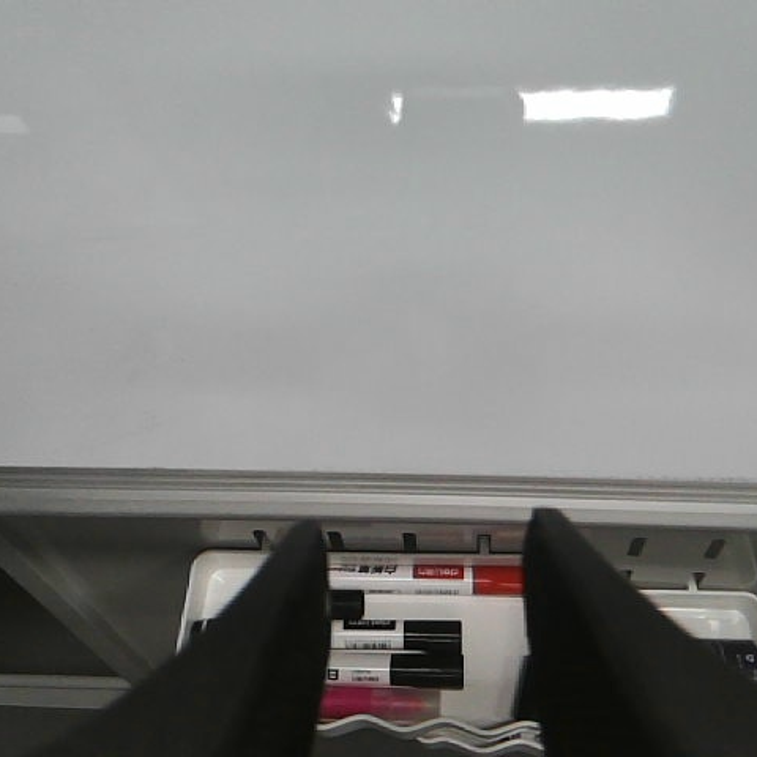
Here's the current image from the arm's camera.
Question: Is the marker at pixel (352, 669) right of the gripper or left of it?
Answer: left

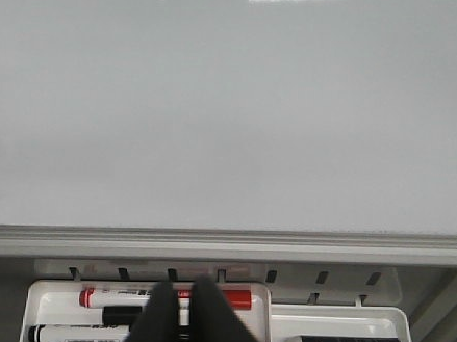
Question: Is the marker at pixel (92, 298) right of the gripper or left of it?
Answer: left

